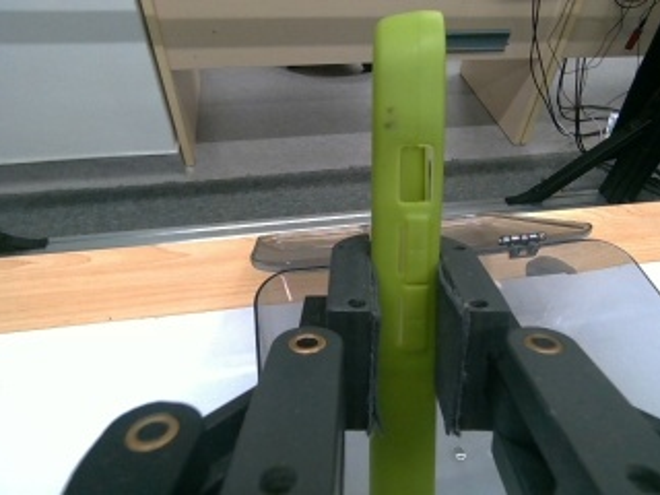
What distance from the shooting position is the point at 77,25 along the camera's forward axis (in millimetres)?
1105

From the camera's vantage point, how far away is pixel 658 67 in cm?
114.6

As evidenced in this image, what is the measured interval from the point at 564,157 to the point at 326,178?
92.9cm

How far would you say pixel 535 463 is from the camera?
2.51 inches

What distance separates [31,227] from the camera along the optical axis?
4.323 ft

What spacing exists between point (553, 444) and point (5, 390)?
0.36 m

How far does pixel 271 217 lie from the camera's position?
4.504ft

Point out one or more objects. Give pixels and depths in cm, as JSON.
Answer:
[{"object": "green case", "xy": [407, 186], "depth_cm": 8.9}]

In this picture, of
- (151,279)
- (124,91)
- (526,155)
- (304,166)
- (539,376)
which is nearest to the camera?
(539,376)

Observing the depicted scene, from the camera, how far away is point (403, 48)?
0.09 metres

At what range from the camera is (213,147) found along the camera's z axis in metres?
1.60

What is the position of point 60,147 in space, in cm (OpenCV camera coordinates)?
(-79.7, -29.7, 135.5)

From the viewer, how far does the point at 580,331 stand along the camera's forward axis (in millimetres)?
343

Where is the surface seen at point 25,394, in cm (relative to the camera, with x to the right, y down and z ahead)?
(-20.1, 9.8, 30.3)

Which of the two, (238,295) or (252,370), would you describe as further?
(238,295)

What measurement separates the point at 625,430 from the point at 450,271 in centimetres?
4.3

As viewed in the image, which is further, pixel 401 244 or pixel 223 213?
pixel 223 213

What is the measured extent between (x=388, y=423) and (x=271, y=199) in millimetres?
1357
